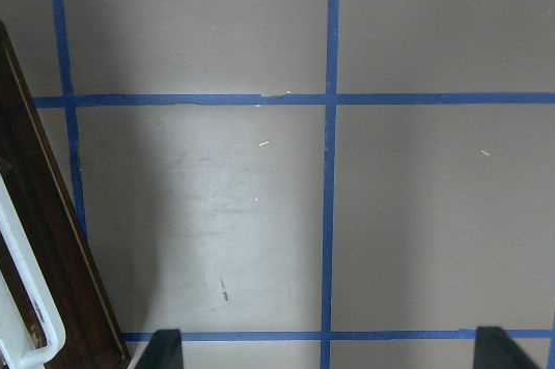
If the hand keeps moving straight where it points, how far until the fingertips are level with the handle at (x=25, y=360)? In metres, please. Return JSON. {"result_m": 0.142}
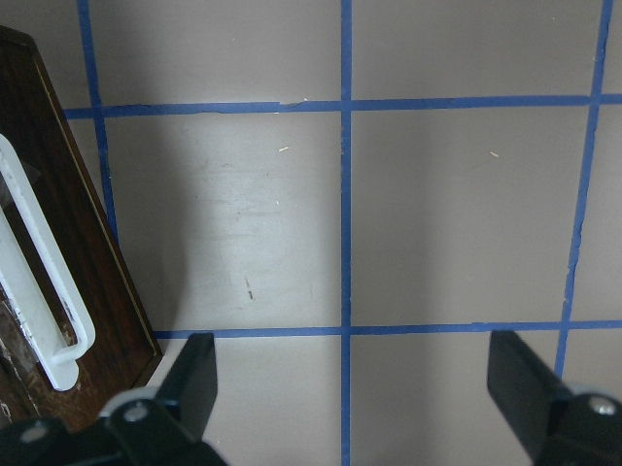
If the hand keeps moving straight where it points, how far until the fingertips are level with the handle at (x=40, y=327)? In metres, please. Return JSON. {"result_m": 0.140}
